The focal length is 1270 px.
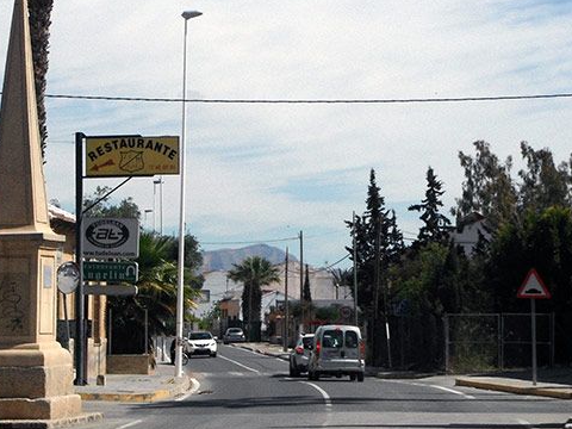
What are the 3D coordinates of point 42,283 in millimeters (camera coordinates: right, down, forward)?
(-4080, 1147, 21360)

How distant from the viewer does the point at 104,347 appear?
40.1 metres

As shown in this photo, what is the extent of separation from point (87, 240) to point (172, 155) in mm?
6714

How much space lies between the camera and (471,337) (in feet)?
153

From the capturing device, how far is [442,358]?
159 ft

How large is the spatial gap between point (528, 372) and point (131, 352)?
16743 millimetres

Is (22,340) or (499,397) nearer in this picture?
(22,340)

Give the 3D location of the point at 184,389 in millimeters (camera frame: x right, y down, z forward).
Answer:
(-2885, 4948, 36049)

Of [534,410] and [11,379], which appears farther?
[534,410]

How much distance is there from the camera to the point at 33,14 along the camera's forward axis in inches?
1171

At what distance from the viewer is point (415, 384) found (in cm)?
4002

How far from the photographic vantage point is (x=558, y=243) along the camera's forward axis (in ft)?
154

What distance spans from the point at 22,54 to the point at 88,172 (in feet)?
51.1

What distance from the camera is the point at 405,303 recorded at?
58813 mm

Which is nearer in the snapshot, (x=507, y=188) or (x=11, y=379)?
(x=11, y=379)

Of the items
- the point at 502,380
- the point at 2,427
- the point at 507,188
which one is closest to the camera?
the point at 2,427

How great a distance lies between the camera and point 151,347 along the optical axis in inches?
2129

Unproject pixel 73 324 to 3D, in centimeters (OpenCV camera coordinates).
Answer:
(-604, 313, 3622)

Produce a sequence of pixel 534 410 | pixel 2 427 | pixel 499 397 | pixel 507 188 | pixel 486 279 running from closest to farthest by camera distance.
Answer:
pixel 2 427 < pixel 534 410 < pixel 499 397 < pixel 486 279 < pixel 507 188

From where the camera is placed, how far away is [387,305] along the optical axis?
232 feet

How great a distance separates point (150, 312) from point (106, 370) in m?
3.92

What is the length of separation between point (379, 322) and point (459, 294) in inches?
396

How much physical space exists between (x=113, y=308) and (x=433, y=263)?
1923cm
